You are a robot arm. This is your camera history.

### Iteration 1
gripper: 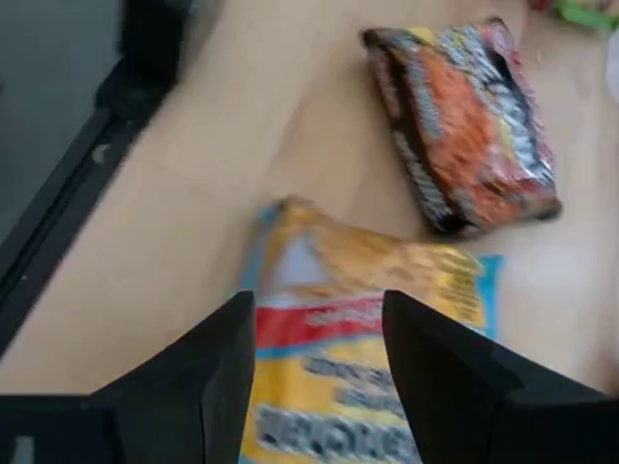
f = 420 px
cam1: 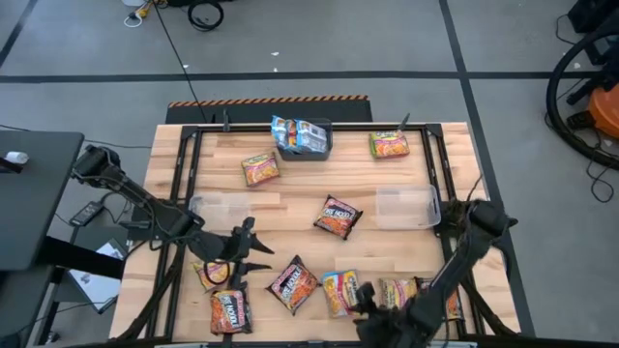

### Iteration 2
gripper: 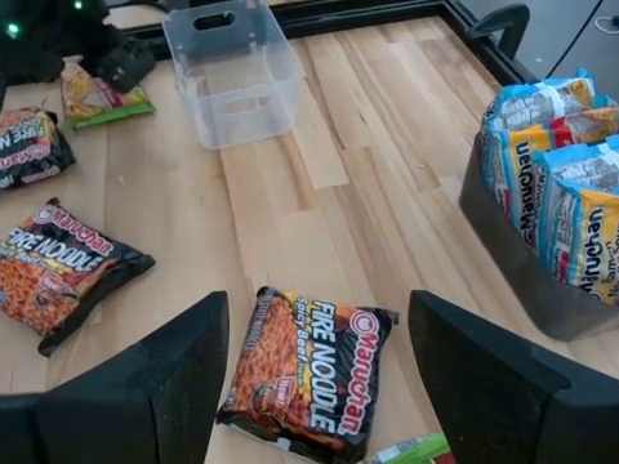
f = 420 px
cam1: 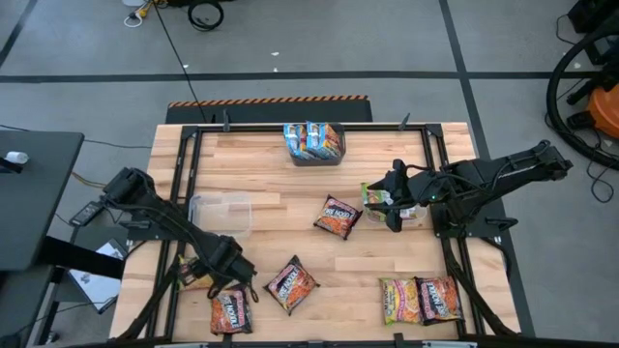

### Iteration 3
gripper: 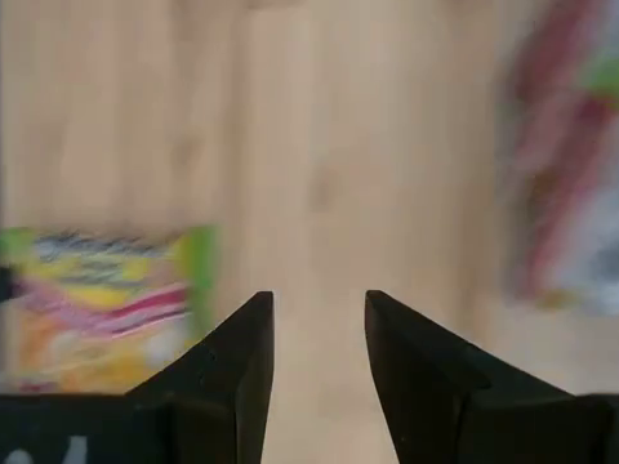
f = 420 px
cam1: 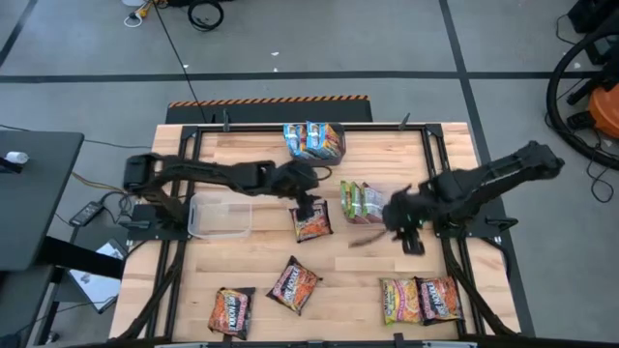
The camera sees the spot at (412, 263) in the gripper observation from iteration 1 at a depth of 18.1 cm.
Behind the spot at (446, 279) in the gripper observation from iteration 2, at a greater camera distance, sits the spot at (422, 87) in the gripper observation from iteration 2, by 17.4 cm.
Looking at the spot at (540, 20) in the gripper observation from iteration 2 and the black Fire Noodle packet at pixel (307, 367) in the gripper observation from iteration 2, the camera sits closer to the black Fire Noodle packet at pixel (307, 367) in the gripper observation from iteration 2.
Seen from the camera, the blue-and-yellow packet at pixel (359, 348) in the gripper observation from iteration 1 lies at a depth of 15.8 cm.
